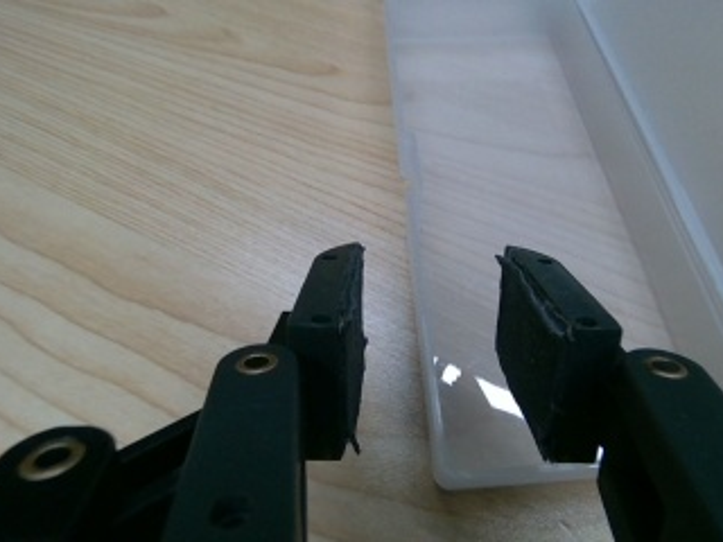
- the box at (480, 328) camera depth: 13 cm.
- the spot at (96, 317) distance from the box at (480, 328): 10 cm.
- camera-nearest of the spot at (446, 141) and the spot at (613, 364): The spot at (613, 364).
